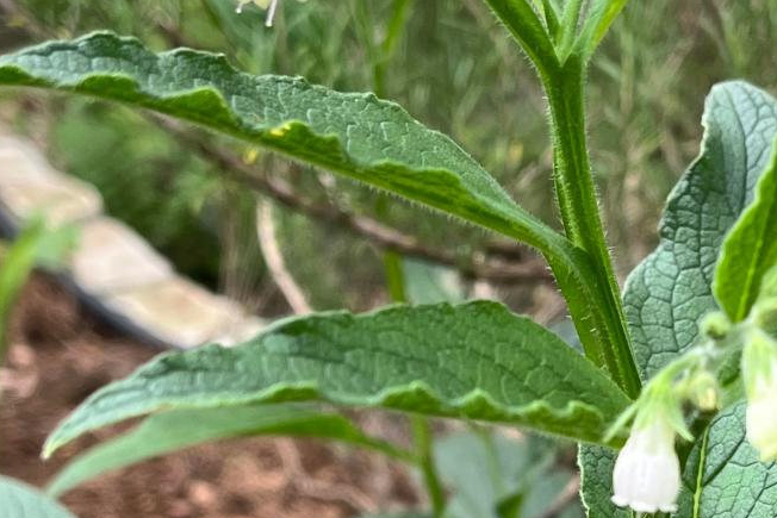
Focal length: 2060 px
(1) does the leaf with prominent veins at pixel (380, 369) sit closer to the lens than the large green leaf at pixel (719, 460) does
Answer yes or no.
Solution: yes
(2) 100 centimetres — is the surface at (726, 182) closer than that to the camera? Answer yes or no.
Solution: yes
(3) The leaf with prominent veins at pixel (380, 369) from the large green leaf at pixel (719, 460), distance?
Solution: 147 millimetres
